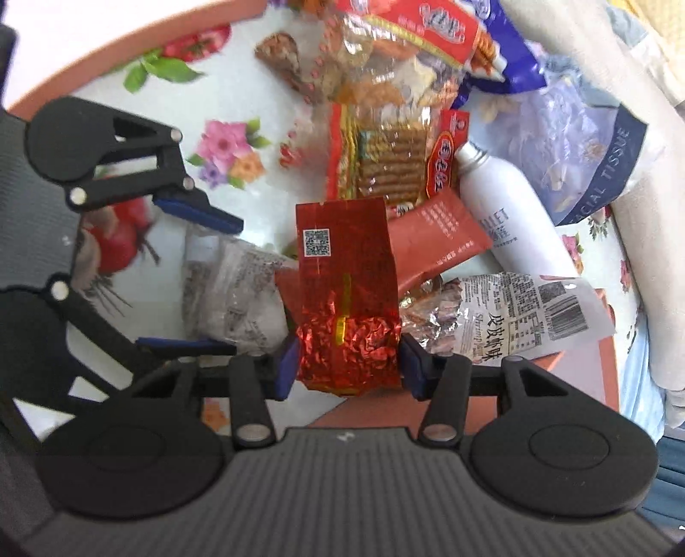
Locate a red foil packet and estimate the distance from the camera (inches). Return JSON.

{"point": [345, 274], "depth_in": 6}

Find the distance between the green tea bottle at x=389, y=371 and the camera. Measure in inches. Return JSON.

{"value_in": null}

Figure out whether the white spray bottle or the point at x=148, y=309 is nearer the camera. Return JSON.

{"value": "point at x=148, y=309"}

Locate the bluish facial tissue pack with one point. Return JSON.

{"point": [600, 146]}

